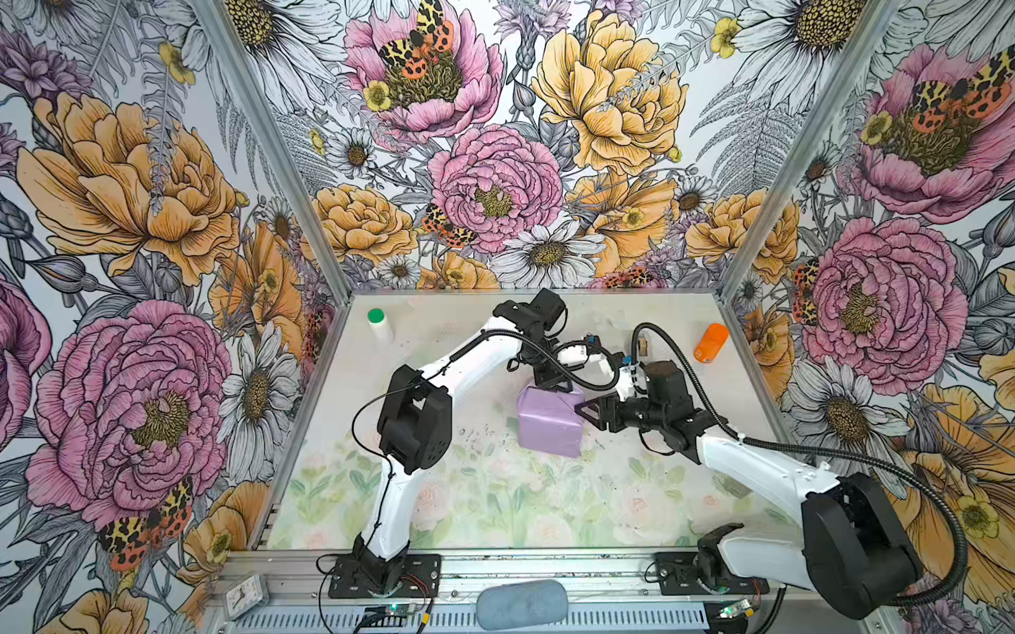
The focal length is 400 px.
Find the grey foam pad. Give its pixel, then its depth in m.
(536, 602), 0.697 m
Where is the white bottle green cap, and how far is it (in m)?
(379, 323), 1.055 m
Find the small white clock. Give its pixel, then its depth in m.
(250, 594), 0.716 m
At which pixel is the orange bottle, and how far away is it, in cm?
(712, 339), 105.5 cm
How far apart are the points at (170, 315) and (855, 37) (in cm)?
133.3
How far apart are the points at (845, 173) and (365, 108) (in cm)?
102.9
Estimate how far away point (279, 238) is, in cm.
96.0
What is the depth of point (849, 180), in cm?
82.6
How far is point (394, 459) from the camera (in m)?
0.574
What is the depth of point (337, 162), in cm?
97.0
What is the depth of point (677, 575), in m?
0.745
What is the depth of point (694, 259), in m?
1.211
